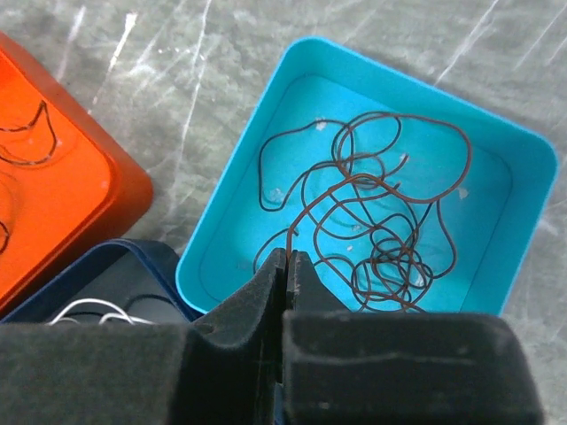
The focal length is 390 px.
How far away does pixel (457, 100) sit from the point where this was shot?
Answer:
9.0 in
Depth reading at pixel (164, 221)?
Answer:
11.4 in
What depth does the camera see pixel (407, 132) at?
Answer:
11.1 in
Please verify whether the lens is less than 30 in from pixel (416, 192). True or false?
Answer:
true
